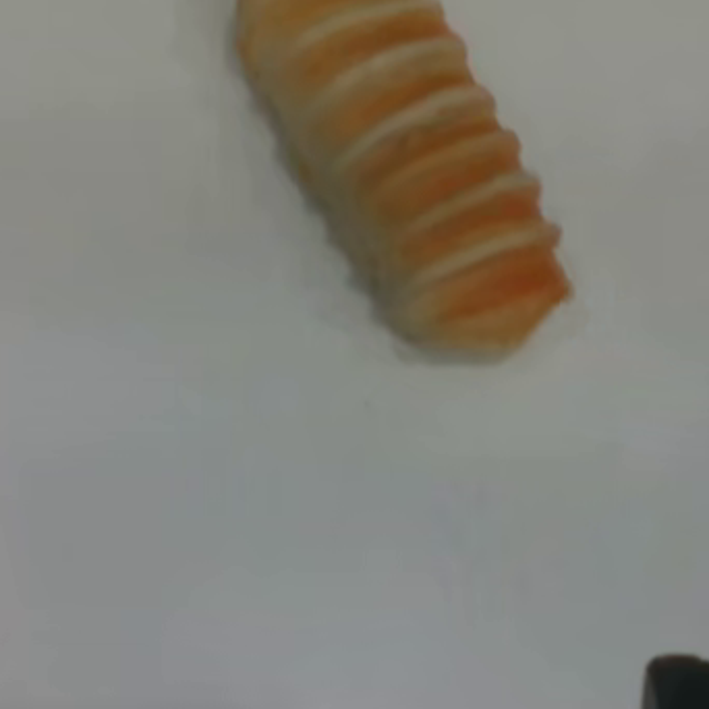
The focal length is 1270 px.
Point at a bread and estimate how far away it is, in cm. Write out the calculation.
Location: (355, 61)
Endpoints: (311, 189), (486, 90)
Size in the image = sqrt((486 - 311)**2 + (189 - 90)**2) = 201 px
Physical size ~ 5.5 cm
Distance from the camera = focal length * physical size / size in the image = 1270 * 5.5 / 201 = 34.8 cm
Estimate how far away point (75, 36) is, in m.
0.368
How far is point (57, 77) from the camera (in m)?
0.364
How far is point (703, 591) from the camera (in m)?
0.361
